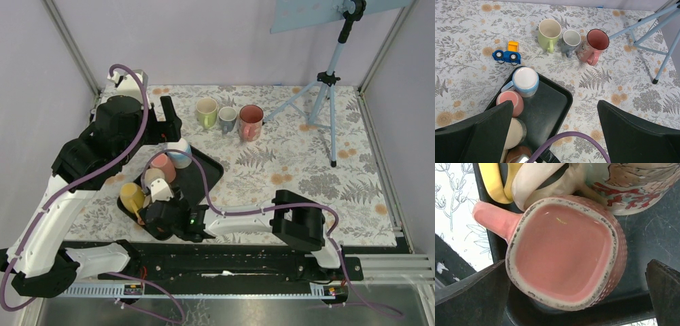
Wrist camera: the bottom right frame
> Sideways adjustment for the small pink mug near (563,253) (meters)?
0.007 meters to the left
